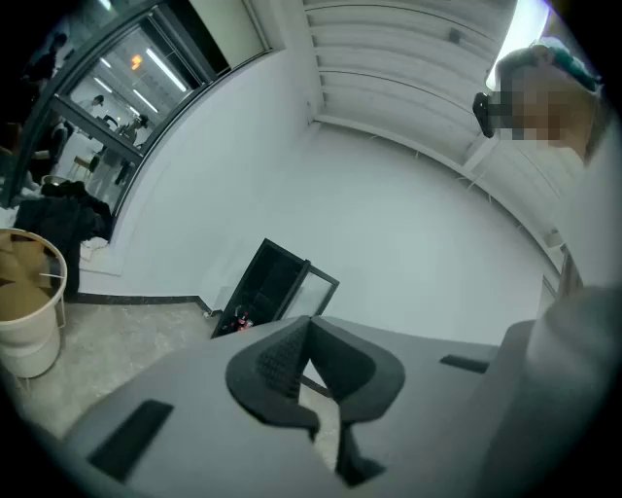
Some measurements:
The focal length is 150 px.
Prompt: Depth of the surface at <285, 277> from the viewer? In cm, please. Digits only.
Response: 122.0

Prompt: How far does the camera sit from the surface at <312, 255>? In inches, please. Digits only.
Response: 52.8

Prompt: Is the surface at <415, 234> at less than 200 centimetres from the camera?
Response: Yes.

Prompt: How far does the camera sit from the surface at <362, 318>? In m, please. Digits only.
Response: 1.141

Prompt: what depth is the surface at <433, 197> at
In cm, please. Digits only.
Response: 122.7

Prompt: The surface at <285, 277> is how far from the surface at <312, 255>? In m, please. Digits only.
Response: 0.321

